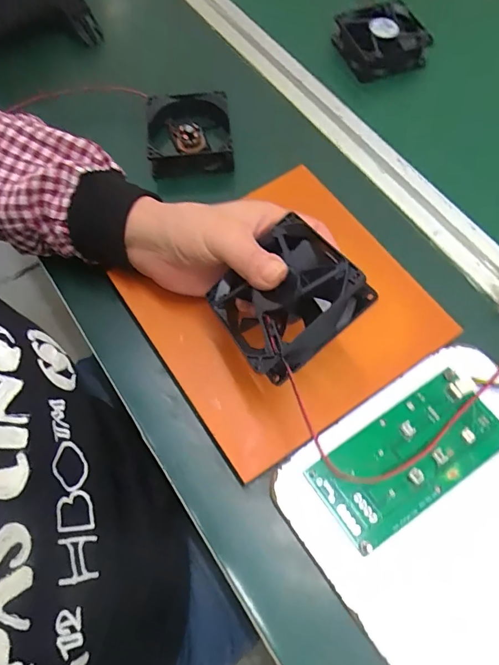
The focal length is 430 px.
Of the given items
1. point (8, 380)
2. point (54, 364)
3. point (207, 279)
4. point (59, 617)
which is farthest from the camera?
point (207, 279)

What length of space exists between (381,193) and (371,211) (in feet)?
0.09

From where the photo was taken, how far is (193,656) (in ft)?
1.31

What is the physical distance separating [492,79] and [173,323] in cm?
65.2

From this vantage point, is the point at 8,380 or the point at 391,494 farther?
the point at 391,494

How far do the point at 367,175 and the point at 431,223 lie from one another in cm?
7.9

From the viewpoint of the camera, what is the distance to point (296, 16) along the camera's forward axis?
2.301 feet

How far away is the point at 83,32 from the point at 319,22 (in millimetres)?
388

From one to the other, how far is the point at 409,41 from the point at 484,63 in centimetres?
23.9

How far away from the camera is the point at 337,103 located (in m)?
0.47

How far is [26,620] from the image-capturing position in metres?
0.18

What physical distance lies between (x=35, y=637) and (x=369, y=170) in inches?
17.16

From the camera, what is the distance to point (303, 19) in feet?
2.26

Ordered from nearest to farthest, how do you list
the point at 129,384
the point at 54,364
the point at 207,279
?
1. the point at 54,364
2. the point at 207,279
3. the point at 129,384

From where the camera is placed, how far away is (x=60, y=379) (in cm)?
26.1

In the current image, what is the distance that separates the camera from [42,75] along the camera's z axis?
0.55 m

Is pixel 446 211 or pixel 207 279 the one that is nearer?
pixel 207 279

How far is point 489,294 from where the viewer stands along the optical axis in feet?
1.21

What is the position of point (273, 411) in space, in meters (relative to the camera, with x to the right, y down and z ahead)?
(0.017, 0.056, 0.301)

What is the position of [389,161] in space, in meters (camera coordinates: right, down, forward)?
(0.136, -0.166, 0.436)

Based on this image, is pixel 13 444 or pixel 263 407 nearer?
pixel 13 444

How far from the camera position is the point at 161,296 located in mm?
339

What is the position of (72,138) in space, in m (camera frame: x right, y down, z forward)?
(-0.134, -0.146, 0.332)
